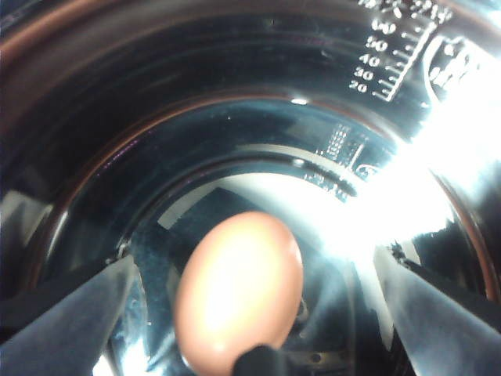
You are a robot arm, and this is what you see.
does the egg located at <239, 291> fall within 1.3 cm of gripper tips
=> no
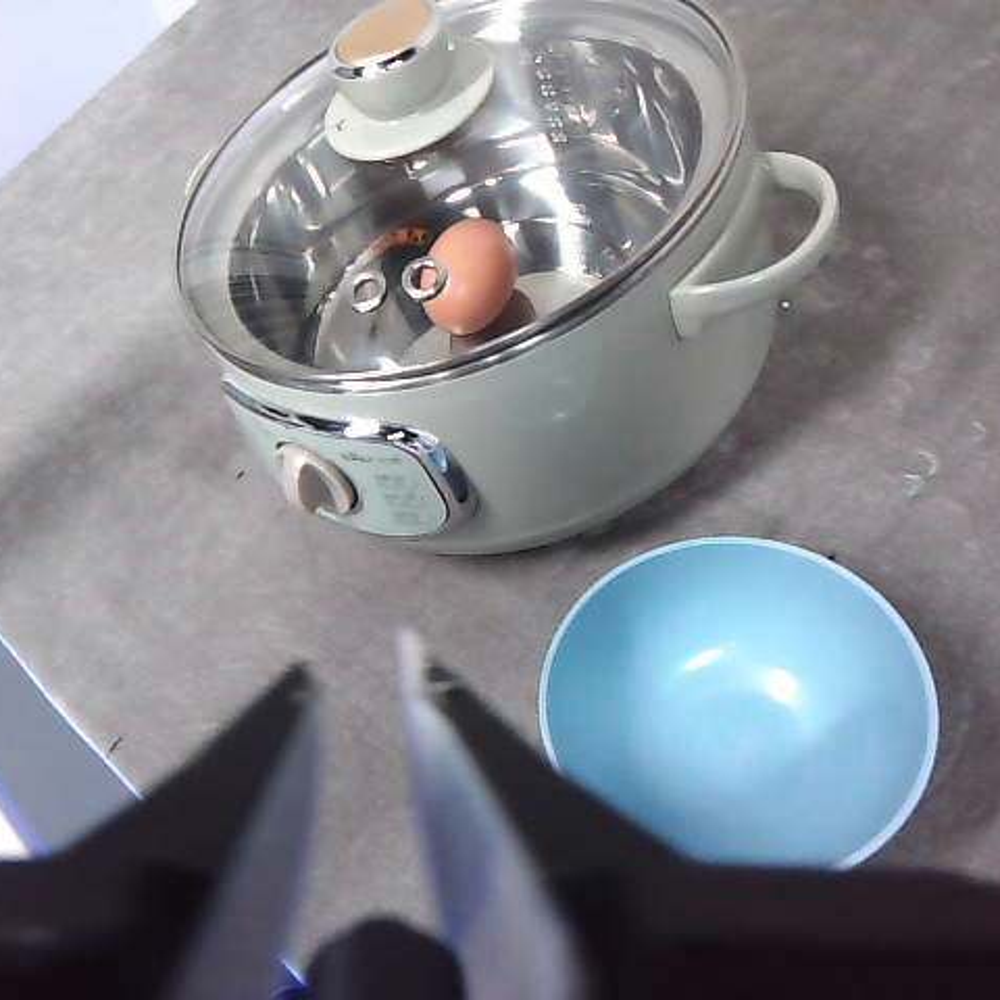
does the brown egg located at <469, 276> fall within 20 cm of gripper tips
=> no
